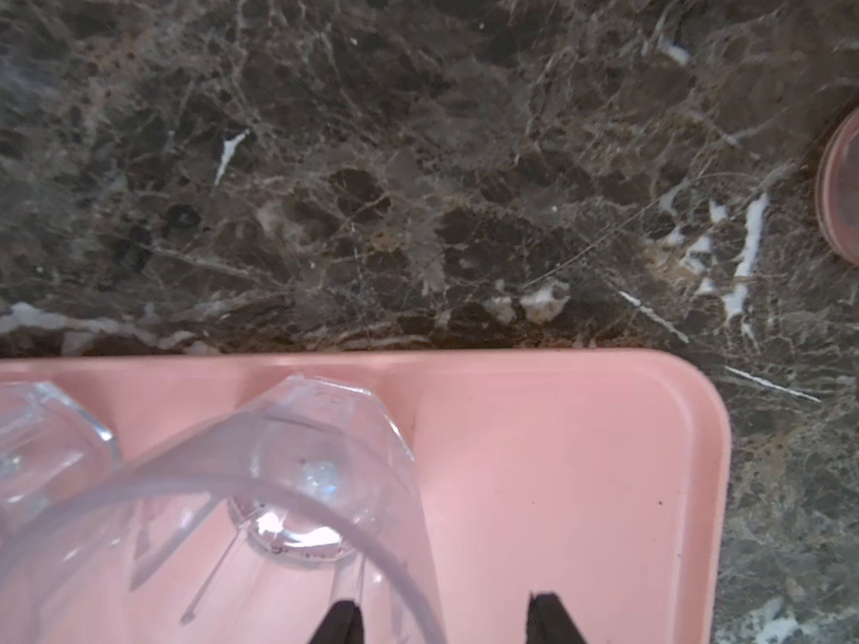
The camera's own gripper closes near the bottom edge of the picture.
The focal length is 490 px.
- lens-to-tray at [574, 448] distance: 173 mm.
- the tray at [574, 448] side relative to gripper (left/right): Right.
